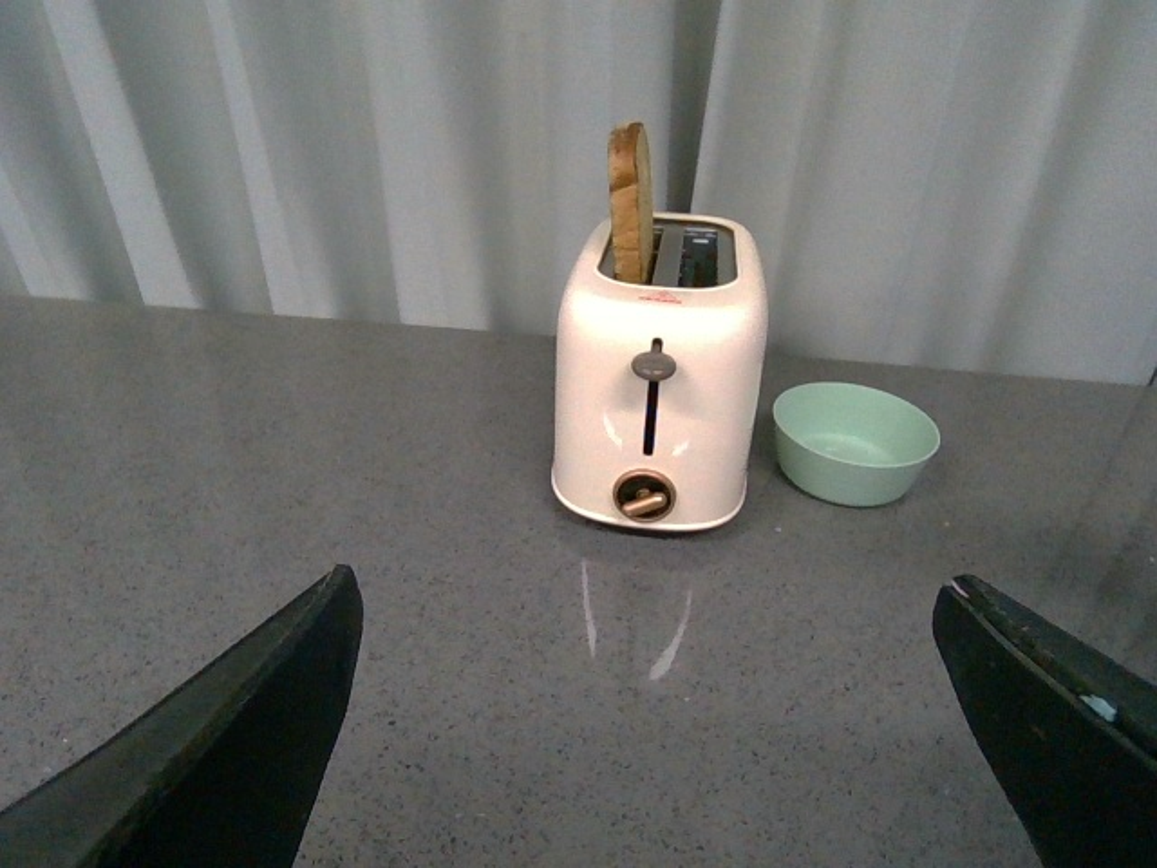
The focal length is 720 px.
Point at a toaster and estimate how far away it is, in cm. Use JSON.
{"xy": [660, 357], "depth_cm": 38.7}
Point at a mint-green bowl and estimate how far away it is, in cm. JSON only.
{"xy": [854, 443], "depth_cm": 57.9}
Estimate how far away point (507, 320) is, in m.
0.78
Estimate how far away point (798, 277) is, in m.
0.70
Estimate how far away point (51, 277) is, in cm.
81.1
